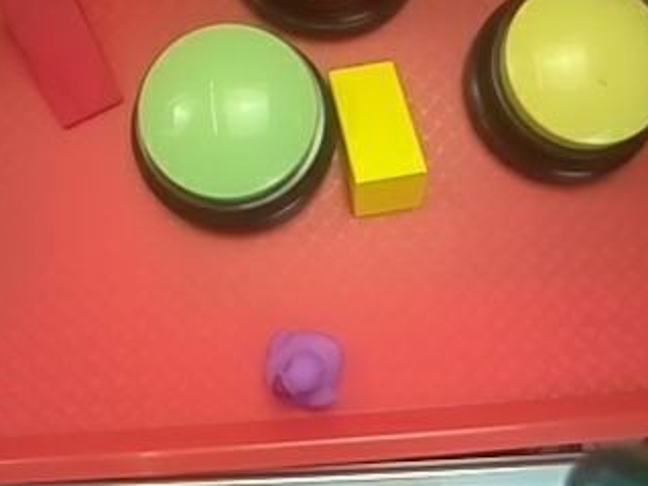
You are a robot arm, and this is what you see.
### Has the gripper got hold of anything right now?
Nothing that can be seen

### What distance separates the red tray at <61, 367> from the camera? A rough figure will do. Say it as you would aloud.
twenty-eight centimetres

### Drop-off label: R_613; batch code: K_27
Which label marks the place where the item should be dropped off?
The drop-off label is R_613.

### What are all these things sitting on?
A red textured tray

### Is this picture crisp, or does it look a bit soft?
A bit soft and blurry

